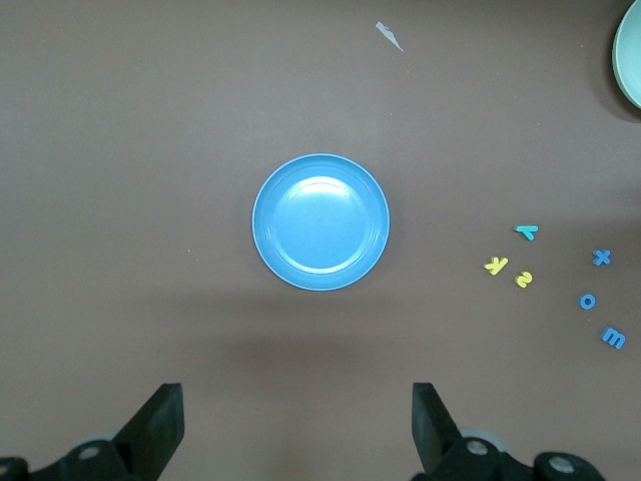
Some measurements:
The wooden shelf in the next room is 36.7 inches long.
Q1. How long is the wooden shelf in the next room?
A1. The wooden shelf in the next room is 36.7 inches long.

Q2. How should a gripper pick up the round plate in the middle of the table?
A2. Grip it gently by its raised rim and keep it level while lifting.

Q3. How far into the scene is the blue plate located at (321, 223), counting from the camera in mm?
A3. 576

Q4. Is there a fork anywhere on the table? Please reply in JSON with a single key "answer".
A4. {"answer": "no"}

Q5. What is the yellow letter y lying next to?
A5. The yellow y is lying next to another small yellow letter piece.

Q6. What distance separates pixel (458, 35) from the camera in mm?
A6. 569

